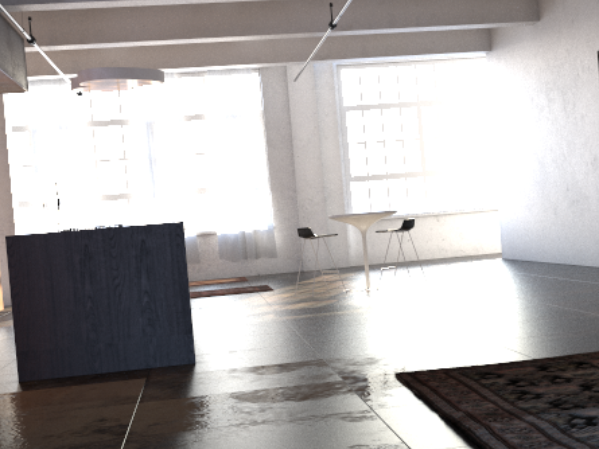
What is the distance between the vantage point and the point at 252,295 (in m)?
15.7

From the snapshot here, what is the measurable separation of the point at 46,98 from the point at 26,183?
60.4 inches

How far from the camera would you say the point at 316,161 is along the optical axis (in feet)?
71.9

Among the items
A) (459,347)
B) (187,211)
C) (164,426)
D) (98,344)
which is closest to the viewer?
(164,426)

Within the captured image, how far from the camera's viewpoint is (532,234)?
1796cm

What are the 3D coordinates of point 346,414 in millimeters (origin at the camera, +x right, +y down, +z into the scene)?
(216, 865, 5415)

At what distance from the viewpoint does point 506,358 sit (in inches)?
269

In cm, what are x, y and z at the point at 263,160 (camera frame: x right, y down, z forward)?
(-64, -116, 2194)

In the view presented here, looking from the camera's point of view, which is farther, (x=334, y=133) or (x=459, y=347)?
(x=334, y=133)

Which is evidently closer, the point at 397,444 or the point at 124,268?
the point at 397,444

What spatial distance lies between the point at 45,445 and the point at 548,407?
222 cm

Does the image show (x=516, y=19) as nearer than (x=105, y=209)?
Yes

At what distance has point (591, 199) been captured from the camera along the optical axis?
15052mm

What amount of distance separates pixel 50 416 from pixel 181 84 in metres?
16.1

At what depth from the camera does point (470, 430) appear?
4578mm

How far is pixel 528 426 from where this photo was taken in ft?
14.9

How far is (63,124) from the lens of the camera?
21.7 metres

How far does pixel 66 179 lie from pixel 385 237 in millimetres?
5798

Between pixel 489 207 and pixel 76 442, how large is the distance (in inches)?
703

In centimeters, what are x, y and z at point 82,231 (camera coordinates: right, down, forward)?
(-142, 5, 813)

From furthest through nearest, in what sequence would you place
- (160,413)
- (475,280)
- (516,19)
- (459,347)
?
(516,19) > (475,280) > (459,347) > (160,413)

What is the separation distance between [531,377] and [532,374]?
11 centimetres

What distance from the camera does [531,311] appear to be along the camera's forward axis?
968 centimetres
